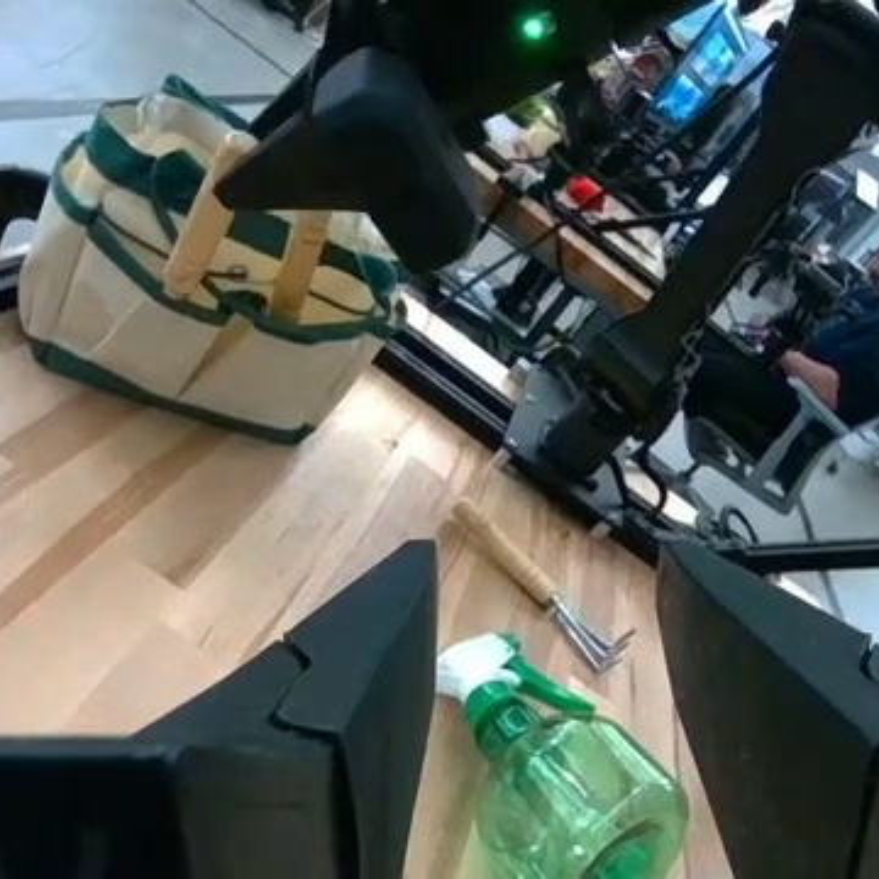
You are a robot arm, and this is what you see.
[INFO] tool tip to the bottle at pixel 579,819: 0.262 m
